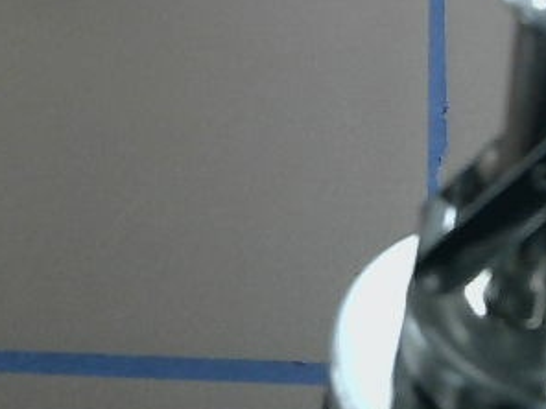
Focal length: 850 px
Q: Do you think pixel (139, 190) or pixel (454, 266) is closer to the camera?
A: pixel (454, 266)
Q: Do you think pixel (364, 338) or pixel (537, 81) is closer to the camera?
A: pixel (537, 81)
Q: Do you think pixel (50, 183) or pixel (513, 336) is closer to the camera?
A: pixel (513, 336)
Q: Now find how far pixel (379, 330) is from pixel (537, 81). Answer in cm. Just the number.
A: 4.5
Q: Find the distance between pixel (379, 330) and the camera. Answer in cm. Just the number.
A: 11.3
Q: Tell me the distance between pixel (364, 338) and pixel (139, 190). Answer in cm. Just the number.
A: 29.7
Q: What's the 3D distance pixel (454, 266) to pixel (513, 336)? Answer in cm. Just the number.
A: 1.1
